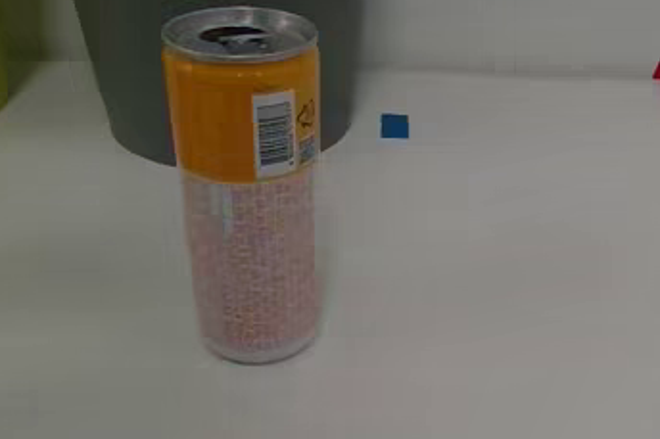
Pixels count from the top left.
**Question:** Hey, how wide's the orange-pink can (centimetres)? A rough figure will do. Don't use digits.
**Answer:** five centimetres

